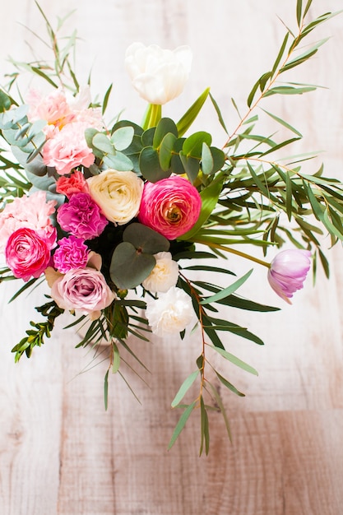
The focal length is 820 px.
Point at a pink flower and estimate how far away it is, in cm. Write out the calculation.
Location: (82, 291)
Edges: (52, 285), (113, 298)
Span in pixels = sqrt((113 - 52)^2 + (298 - 285)^2) = 62 px
Actual span: about 6.0 cm
Distance from the camera = focal length * actual span / span in pixels = 820 * 6.0 / 62 = 79.4 cm
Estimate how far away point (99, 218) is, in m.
0.779
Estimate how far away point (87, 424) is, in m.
1.114
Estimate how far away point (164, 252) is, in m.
0.816
